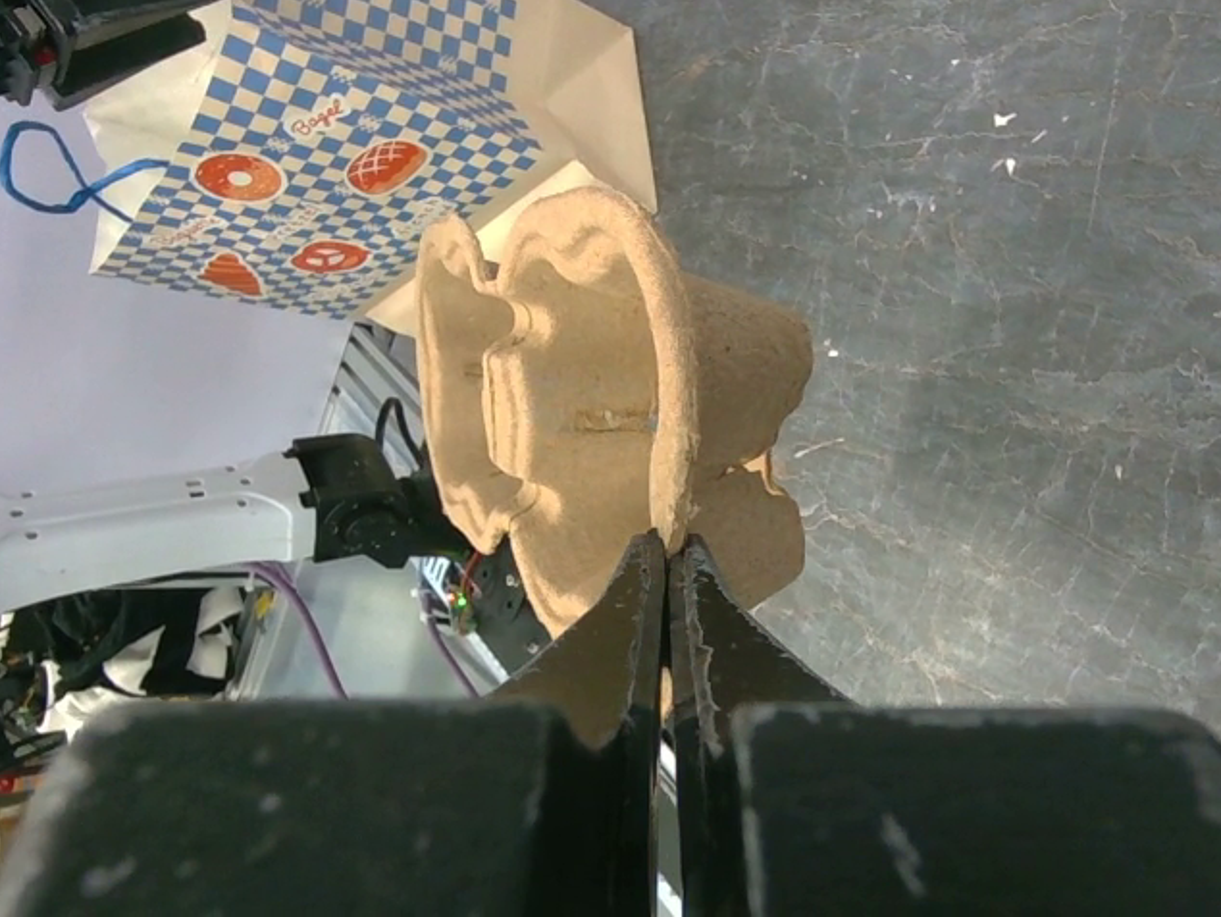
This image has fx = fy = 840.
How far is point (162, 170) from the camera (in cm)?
44.7
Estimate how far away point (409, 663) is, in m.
0.74
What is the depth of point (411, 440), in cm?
74.1
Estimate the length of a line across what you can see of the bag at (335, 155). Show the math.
Physical size ~ 32.7 cm
Endpoints: (101, 155), (648, 155)
Size in the image = 648 - 101 = 547 px
